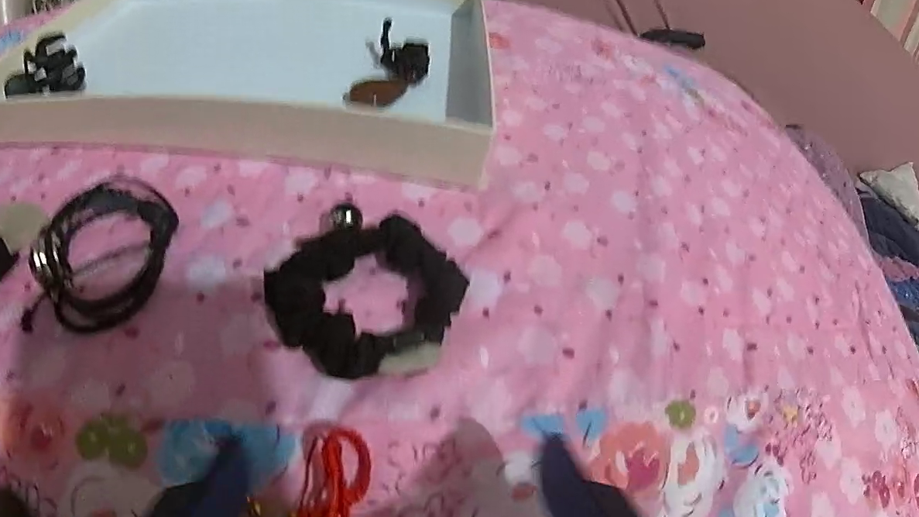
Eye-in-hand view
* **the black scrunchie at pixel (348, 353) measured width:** 6.5cm
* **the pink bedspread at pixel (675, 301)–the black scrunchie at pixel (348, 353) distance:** 14.2cm
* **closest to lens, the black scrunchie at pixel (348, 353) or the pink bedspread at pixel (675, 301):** The black scrunchie
